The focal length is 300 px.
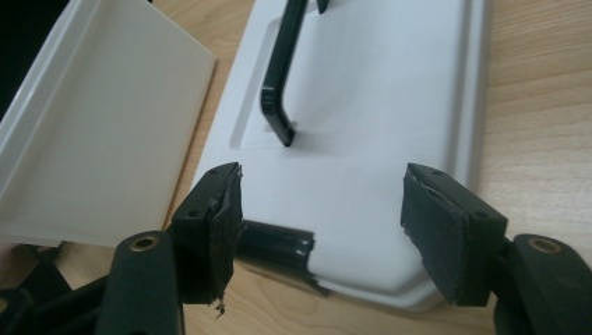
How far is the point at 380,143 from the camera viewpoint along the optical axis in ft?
0.446

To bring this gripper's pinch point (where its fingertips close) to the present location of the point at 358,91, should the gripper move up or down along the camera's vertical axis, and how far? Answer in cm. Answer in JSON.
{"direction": "up", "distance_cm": 4.5}

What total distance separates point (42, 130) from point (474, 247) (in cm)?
26.0

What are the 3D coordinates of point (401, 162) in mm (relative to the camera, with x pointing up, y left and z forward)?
(2, -44, 127)

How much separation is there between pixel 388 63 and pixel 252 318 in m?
0.163

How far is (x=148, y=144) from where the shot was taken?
27.0 cm

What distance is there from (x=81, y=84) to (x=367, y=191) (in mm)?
228

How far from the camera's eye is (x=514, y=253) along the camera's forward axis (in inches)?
2.47

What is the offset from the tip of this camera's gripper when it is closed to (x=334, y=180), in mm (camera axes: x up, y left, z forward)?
(0, -10, 32)

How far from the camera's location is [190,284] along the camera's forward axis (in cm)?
7.3

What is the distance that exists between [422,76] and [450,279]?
3.67 inches

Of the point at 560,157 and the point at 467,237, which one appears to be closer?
the point at 467,237

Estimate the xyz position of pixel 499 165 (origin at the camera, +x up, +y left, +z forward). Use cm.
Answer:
(0.1, -8.7, 12.8)

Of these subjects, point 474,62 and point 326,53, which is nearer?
point 474,62

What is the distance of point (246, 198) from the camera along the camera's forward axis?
0.180m

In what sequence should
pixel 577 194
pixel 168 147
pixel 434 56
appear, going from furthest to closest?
1. pixel 168 147
2. pixel 434 56
3. pixel 577 194

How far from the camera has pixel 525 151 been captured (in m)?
0.124

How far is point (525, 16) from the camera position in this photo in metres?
0.143

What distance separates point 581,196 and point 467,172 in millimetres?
38

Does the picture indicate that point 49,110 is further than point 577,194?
Yes

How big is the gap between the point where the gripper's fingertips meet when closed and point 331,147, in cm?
4.4

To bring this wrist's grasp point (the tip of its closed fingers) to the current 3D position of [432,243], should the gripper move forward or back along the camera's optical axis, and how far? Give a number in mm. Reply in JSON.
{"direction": "back", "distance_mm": 31}

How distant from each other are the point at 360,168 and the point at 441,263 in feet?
0.215

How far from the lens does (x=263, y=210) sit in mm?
167

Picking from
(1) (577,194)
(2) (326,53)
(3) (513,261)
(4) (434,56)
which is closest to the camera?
(3) (513,261)

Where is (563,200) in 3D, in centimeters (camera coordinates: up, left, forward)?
(-1.2, -9.9, 11.2)

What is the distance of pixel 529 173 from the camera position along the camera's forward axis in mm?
121
